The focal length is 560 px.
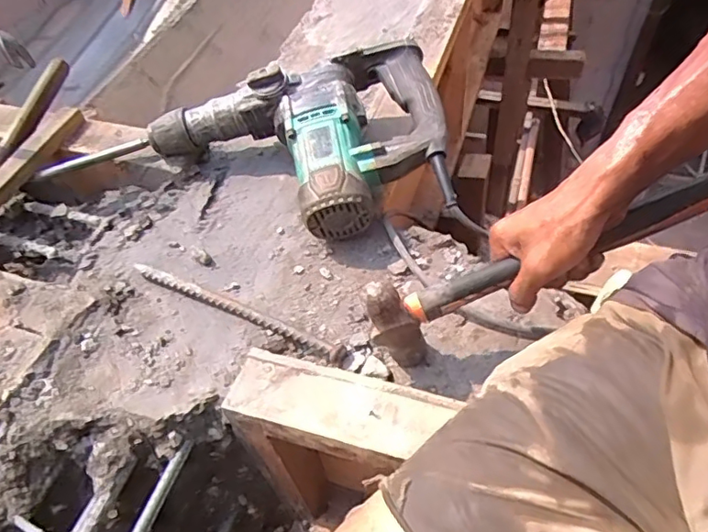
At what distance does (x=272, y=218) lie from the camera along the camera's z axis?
0.690 metres

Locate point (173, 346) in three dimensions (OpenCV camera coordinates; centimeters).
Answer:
(-18.7, 8.3, 57.9)

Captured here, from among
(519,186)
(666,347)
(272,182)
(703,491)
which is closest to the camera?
(703,491)

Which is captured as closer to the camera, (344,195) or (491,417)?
(491,417)

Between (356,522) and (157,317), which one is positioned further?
(157,317)

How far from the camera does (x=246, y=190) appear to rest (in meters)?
0.722

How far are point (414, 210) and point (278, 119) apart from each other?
0.508 meters

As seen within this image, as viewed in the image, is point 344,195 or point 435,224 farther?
point 435,224

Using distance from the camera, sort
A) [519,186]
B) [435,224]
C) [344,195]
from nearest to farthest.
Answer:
[344,195], [435,224], [519,186]

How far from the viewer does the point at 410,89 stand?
0.663 meters

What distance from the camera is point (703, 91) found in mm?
394

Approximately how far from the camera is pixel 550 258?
1.441ft

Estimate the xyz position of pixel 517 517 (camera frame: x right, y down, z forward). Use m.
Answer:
(0.105, 0.162, 0.359)

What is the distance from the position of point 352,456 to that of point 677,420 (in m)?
0.266

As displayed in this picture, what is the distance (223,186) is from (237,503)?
39.4 cm

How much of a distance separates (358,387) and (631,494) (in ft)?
0.792

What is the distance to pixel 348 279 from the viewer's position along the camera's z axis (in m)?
0.621

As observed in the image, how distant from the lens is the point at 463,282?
484 millimetres

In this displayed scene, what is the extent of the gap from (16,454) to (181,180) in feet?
1.224

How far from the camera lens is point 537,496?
0.360 metres

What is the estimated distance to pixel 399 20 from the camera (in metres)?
0.942

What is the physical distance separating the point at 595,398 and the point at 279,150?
1.728 feet

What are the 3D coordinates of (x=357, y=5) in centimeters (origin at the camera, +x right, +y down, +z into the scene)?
(0.6, -46.3, 99.2)
